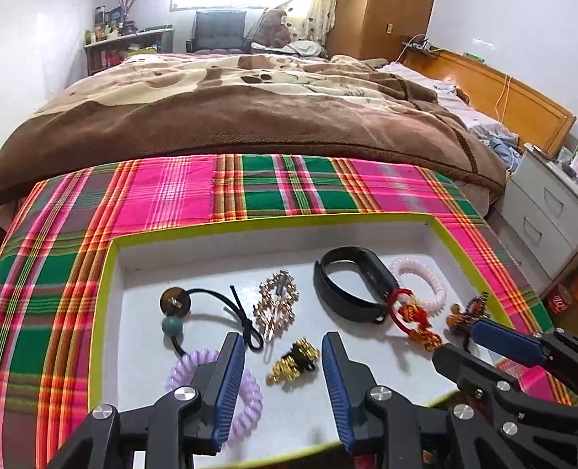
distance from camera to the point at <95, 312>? 12.6 centimetres from the camera.
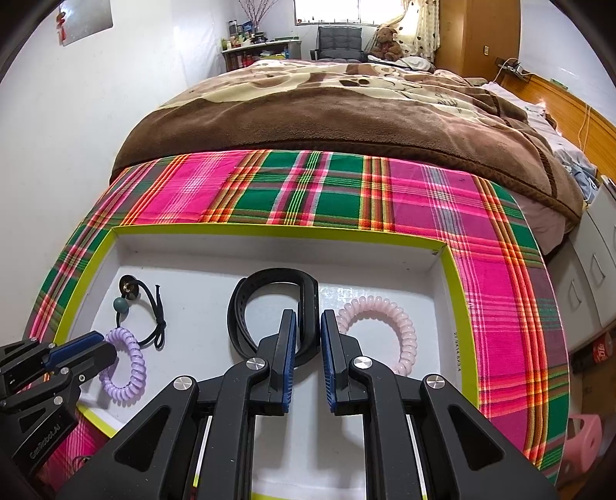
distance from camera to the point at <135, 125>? 107.7 centimetres from the camera.
